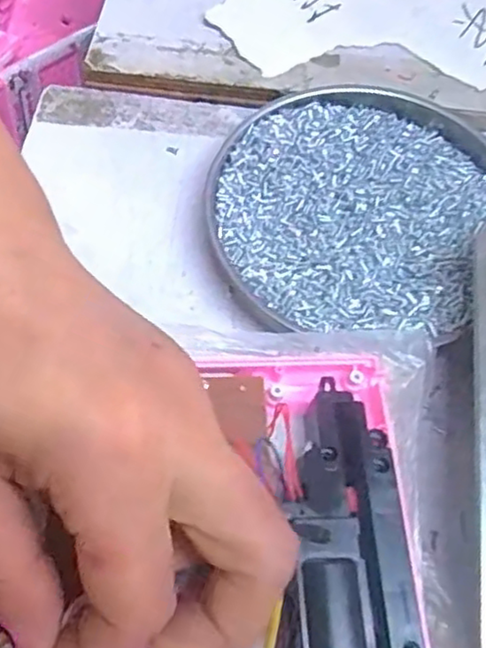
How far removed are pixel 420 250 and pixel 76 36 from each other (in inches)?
22.00

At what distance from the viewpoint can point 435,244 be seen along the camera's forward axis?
0.960ft

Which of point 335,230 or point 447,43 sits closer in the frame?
point 335,230

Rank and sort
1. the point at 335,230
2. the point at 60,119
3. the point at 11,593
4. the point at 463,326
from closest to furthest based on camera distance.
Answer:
the point at 11,593
the point at 463,326
the point at 335,230
the point at 60,119

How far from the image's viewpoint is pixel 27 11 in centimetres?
70.3

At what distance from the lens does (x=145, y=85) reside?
34.0 centimetres

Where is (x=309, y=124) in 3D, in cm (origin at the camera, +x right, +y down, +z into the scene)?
(3.1, -9.5, 31.4)

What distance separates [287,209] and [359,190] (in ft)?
0.115

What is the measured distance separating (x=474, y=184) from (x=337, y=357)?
0.389 ft

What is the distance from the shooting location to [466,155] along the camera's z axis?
0.316m

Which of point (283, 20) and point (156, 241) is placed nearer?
point (156, 241)

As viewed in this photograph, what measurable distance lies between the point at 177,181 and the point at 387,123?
0.105m

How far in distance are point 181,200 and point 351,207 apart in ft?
0.269

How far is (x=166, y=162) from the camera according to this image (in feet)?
1.088

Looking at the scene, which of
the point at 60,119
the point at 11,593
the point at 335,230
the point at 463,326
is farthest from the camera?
the point at 60,119

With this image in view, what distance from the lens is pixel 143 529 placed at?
16.5 cm

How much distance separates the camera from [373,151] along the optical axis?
0.313 meters

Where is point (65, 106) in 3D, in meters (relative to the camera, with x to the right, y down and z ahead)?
(-0.094, -0.115, 0.340)

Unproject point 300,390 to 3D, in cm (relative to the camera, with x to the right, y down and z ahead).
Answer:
(2.0, 2.3, 24.6)

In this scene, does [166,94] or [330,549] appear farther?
[166,94]

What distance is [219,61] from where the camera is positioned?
343mm

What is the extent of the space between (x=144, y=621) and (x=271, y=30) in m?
0.298

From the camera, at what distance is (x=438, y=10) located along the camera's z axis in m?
0.366
